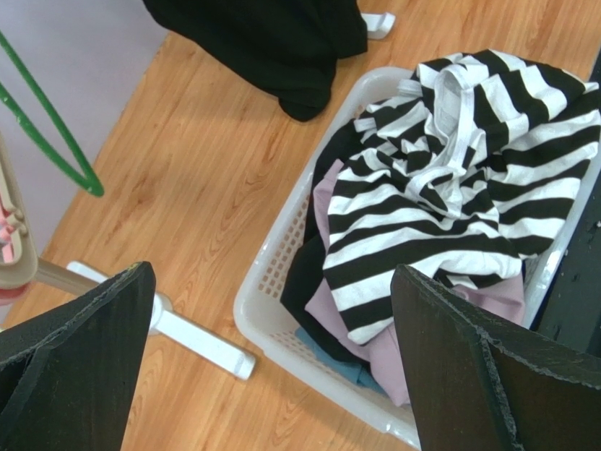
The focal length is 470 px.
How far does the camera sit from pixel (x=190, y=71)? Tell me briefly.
Depth: 822 millimeters.
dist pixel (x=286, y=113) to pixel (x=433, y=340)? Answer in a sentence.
It's about 615 millimeters.
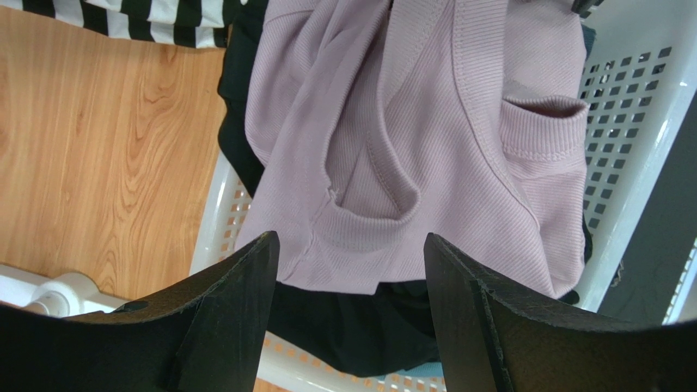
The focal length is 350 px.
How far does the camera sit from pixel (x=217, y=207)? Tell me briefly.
Depth: 245 millimeters.
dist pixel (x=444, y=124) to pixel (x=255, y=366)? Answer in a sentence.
It's about 132 millimeters.
